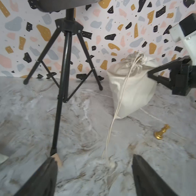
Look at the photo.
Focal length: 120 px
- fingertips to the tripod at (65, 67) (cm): 22.6
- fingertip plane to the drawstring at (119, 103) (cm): 27.9
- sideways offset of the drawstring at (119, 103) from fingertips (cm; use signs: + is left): -8.5
